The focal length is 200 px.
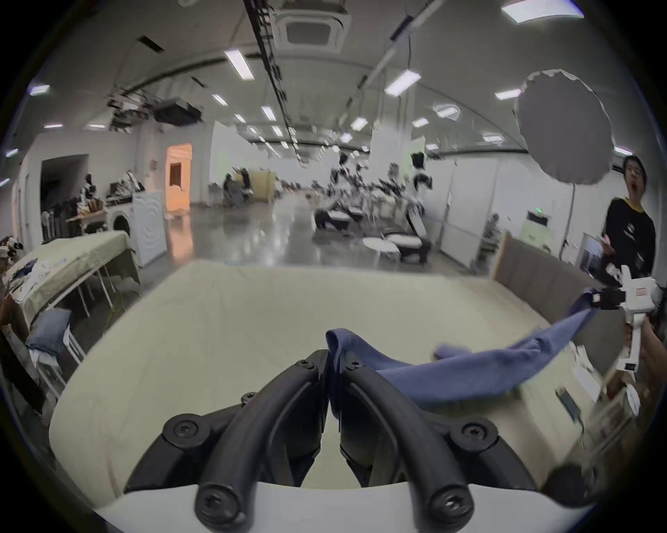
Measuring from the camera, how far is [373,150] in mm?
5326

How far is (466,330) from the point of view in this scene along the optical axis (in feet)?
2.006

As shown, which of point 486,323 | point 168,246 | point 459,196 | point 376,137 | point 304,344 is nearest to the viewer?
point 304,344

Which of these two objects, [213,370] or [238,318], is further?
[238,318]

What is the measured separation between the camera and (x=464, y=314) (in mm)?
717

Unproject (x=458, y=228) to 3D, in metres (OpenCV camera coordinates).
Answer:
(2.100, -0.658, 2.868)

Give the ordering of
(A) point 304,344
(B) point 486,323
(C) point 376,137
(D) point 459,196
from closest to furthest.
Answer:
(A) point 304,344 < (B) point 486,323 < (D) point 459,196 < (C) point 376,137

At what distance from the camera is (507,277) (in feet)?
3.300

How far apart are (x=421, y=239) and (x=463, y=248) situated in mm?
881

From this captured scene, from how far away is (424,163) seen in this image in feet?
7.487

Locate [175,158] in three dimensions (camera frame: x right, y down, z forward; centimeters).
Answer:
(-562.6, -390.6, 481.1)

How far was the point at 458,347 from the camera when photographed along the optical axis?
0.512 metres

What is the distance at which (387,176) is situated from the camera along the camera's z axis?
18.287ft

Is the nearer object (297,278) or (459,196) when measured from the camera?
(297,278)

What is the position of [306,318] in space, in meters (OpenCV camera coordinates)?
(-0.088, 0.164, 0.614)

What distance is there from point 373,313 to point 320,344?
25.0cm

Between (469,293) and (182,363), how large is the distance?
126.1 cm

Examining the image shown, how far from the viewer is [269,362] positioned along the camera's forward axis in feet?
1.400

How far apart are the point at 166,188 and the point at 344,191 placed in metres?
6.592

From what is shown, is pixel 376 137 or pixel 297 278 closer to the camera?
pixel 297 278

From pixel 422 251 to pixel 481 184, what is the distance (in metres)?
1.462

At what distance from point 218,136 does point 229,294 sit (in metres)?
7.360

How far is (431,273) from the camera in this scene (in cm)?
241.8
